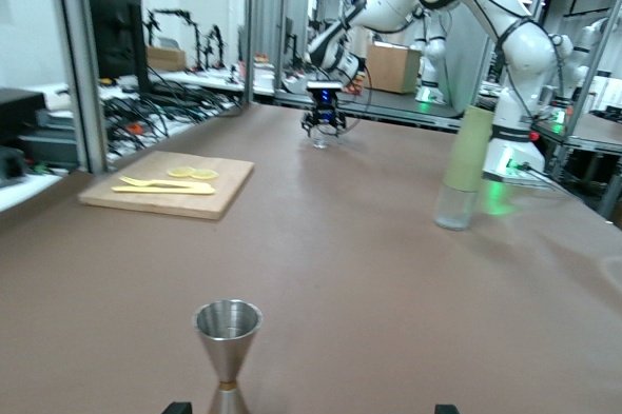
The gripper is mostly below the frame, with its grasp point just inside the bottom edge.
In this wrist-cam shot, is the jigger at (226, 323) right of the fingers? Return a boolean.
Answer:
false
Measured only along the gripper's pointing direction, how far away from the fingertips is the jigger in mm? Tell me briefly.
Answer:
Roughly 151 mm ahead of the tips.
